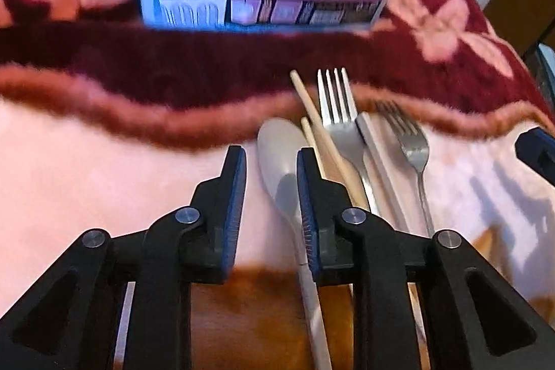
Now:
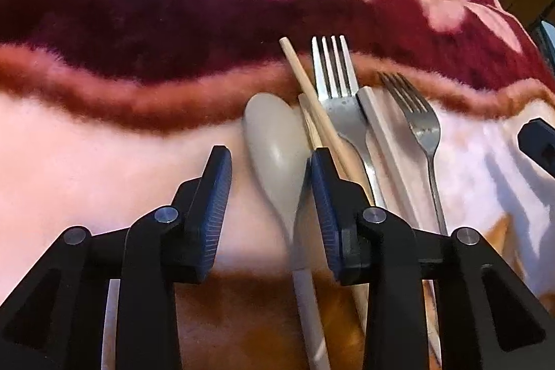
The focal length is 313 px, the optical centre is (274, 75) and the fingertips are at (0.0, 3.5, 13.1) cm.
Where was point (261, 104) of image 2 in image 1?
[273, 127]
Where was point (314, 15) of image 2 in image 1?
[318, 51]
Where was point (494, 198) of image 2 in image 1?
[481, 210]
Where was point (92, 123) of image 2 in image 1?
[130, 141]
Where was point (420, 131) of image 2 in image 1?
[411, 150]
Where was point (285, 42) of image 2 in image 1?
[294, 74]
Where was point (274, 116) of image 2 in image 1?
[284, 137]
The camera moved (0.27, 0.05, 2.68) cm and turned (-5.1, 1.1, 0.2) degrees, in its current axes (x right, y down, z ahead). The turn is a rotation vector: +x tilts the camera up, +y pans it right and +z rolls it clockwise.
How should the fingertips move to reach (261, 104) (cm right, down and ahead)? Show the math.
Match in image 1: (273, 127)
Lens distortion: small
Corrected for the turn = (273, 127) rotated by (5.1, -1.1, -0.2) degrees = (267, 99)
Parallax in x = 267 - 261 = 6 px, too small to triangulate
Estimated depth ~ 13.4 cm
Right of the camera = (x - centre x) * depth / focal length = (261 - 274) * 13.4 / 313 = -0.6 cm
Down from the camera = (y - centre y) * depth / focal length = (104 - 75) * 13.4 / 313 = 1.2 cm
Offset = (right, down, depth) - fingertips = (-0.6, 1.2, 13.4) - (0.0, 3.5, 13.1) = (-0.6, -2.3, 0.3) cm
Between the fingers? no
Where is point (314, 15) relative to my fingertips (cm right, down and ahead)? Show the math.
Match in image 1: (318, 51)
Lens distortion: small
Corrected for the turn = (318, 51) rotated by (5.1, -1.1, -0.2) degrees = (312, 23)
Parallax in y = 23 - 15 = 8 px, too small to triangulate
Estimated depth ~ 18.1 cm
Right of the camera = (x - centre x) * depth / focal length = (314 - 274) * 18.1 / 313 = 2.3 cm
Down from the camera = (y - centre y) * depth / focal length = (15 - 75) * 18.1 / 313 = -3.5 cm
Offset = (right, down, depth) - fingertips = (2.3, -3.5, 18.1) - (0.0, 3.5, 13.1) = (2.3, -7.0, 5.0) cm
Between the fingers? no
